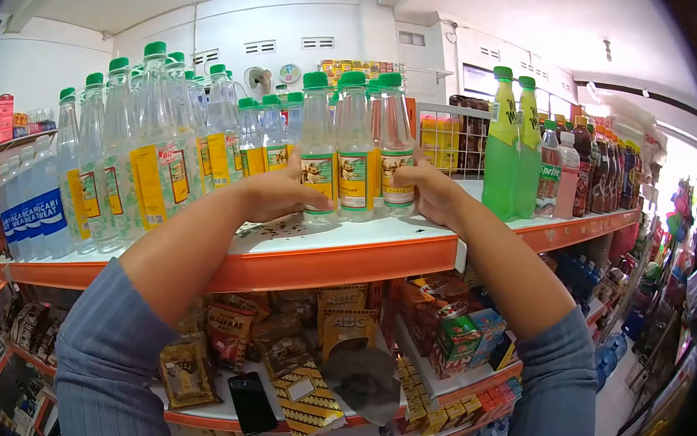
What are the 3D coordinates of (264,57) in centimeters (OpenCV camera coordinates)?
(-88.5, -179.8, 234.9)

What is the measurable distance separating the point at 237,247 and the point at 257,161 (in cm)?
24.4

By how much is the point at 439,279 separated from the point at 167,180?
697 millimetres

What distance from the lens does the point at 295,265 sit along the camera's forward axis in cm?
25.8

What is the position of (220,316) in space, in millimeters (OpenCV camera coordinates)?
(-313, 241, 545)

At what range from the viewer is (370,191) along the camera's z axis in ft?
1.076

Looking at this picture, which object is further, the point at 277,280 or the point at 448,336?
the point at 448,336

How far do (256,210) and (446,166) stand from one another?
1.683 feet

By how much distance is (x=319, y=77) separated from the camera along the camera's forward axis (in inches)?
10.82

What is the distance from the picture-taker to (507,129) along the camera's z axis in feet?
0.948

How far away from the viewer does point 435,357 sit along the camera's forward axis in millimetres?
518

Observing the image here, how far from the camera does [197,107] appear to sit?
0.386 m

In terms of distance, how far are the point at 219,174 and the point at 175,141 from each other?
0.182 metres

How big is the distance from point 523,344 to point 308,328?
0.525 m

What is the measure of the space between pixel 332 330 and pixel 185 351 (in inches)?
14.02

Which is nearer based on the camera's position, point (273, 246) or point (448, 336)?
point (273, 246)

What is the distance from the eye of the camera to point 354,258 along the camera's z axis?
272mm

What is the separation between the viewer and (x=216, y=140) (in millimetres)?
399

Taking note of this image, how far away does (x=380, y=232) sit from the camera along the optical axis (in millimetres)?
301

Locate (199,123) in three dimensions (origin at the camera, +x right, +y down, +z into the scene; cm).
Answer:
(-27.4, -18.1, 39.8)
